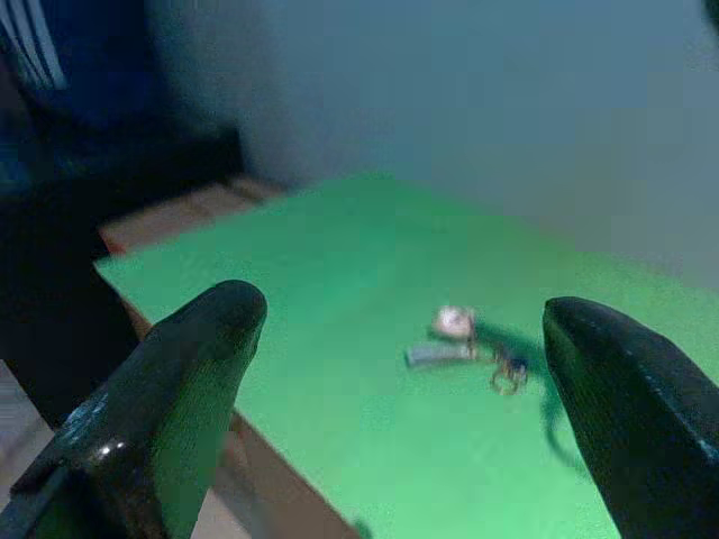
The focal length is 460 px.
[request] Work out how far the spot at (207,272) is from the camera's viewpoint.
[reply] 498 mm.
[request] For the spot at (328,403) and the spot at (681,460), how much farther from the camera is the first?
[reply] 295 mm.
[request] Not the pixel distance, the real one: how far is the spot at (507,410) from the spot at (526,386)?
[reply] 32 mm.
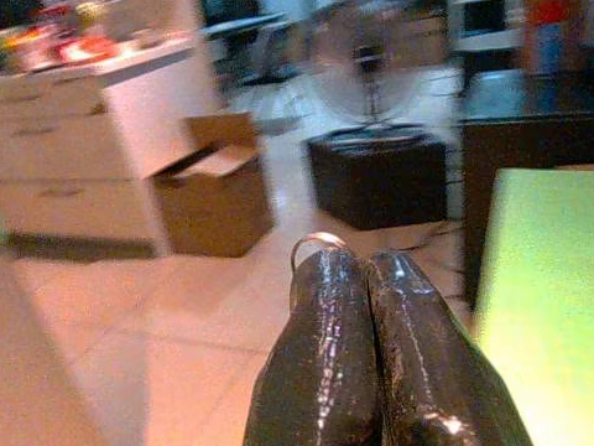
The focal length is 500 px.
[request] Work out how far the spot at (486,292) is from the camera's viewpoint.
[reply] 487 mm.
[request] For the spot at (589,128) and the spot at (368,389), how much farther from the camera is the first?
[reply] 846 mm.
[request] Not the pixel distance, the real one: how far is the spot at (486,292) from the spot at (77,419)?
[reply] 711 mm.
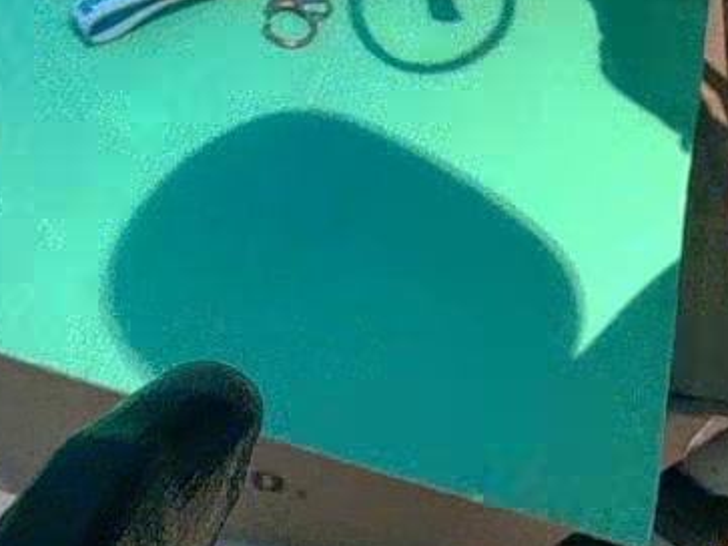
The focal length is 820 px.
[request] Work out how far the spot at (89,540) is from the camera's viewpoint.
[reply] 65 mm.
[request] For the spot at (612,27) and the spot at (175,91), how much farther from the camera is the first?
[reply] 54 mm.
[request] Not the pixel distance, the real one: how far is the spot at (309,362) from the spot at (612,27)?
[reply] 222 mm.
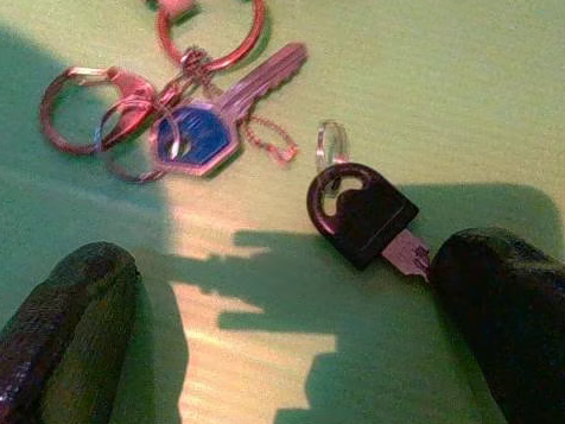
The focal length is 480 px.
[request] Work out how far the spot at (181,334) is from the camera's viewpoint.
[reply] 101 mm.
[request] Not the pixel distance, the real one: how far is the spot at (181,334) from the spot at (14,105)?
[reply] 72 mm.
